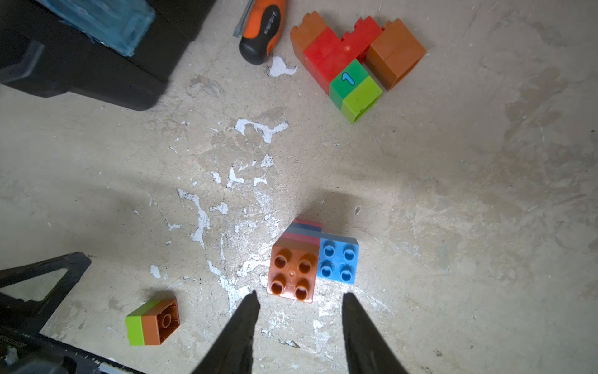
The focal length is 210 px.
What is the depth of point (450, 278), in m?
0.217
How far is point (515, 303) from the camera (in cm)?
20.9
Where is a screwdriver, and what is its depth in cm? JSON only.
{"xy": [262, 18], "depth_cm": 20.1}
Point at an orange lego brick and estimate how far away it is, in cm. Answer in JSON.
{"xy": [293, 259], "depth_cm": 13.9}
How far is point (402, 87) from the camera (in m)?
0.217
